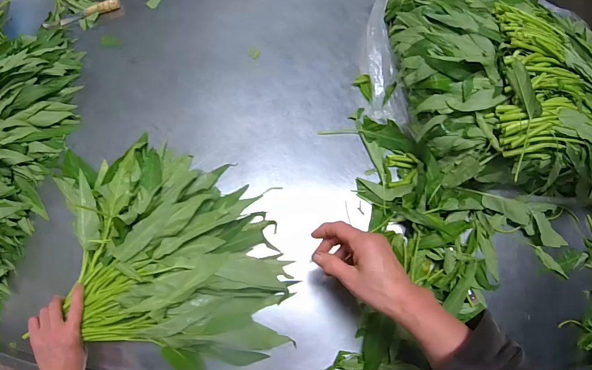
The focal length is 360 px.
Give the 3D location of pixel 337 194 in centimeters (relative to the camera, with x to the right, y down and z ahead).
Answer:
(6.5, 1.4, 56.0)

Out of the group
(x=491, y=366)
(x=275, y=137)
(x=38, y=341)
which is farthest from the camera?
(x=275, y=137)

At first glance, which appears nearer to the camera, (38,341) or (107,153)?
(38,341)

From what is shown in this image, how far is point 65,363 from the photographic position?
0.361m

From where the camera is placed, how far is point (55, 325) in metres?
0.377

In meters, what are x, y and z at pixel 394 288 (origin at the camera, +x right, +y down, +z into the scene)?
(0.108, 0.107, 0.363)

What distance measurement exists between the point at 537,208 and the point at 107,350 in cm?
79.3

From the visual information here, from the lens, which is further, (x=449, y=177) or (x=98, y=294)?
(x=449, y=177)

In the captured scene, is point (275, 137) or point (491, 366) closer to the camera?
point (491, 366)

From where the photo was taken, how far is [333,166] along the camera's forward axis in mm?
579

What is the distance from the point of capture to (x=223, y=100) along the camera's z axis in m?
0.600

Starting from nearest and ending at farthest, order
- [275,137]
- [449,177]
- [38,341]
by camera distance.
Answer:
[38,341] → [449,177] → [275,137]

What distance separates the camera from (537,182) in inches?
21.39

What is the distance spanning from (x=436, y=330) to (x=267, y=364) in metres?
0.261

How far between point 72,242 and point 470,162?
63.5cm

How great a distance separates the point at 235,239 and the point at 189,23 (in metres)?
0.453

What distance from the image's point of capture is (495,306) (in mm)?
541

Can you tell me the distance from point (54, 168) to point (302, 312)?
491 millimetres

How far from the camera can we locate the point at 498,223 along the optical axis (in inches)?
22.41

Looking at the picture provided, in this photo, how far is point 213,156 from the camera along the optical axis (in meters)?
0.564

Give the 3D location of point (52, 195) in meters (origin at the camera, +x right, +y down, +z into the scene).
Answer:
(-0.414, 0.010, 0.519)

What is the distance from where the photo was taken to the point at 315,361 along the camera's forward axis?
1.600 feet

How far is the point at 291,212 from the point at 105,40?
52.5 centimetres
